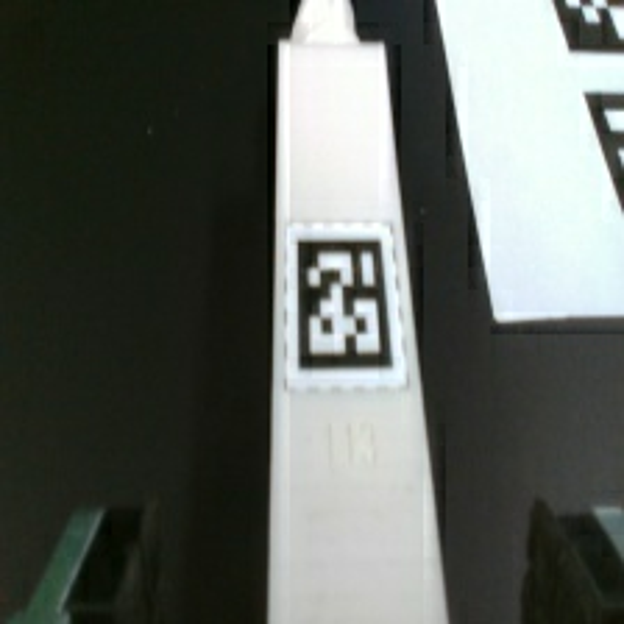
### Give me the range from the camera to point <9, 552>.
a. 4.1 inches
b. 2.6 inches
a

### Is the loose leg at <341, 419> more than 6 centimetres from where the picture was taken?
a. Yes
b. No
a

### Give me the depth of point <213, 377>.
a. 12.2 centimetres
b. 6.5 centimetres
a

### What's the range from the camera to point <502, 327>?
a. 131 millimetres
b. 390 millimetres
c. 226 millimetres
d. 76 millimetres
a

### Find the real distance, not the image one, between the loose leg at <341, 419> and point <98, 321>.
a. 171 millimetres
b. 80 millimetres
b

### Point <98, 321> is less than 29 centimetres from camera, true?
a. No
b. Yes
b

